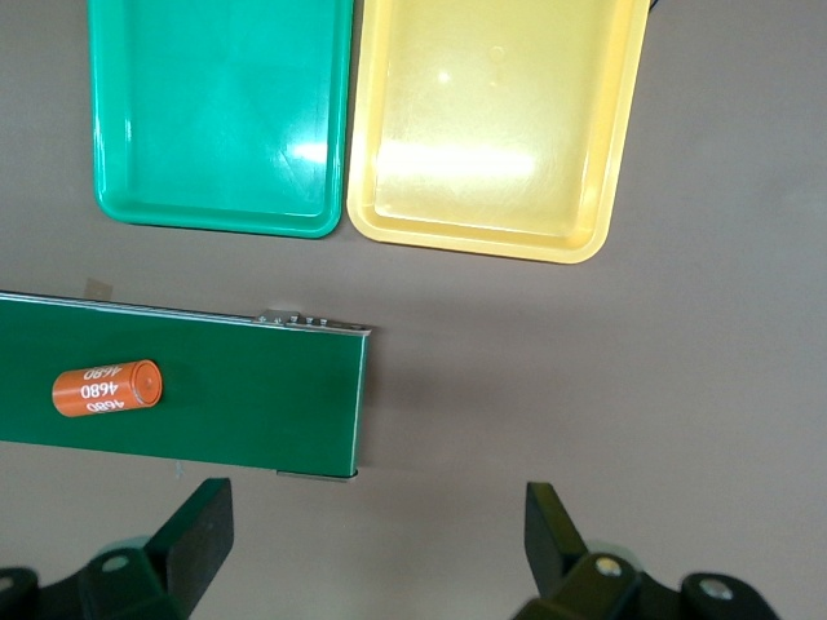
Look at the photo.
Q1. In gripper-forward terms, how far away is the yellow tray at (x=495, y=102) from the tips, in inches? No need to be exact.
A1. 15 in

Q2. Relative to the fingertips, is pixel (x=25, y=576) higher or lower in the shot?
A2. lower

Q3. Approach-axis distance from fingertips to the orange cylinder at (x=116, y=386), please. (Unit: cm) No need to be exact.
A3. 30 cm

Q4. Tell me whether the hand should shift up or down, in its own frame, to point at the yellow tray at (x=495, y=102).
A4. up

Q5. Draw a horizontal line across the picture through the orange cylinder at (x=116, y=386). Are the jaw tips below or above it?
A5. below

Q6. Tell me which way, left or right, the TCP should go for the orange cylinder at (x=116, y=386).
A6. left

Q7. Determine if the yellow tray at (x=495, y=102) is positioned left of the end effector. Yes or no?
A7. no

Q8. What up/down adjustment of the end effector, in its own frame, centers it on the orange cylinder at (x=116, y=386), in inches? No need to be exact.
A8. 2 in down

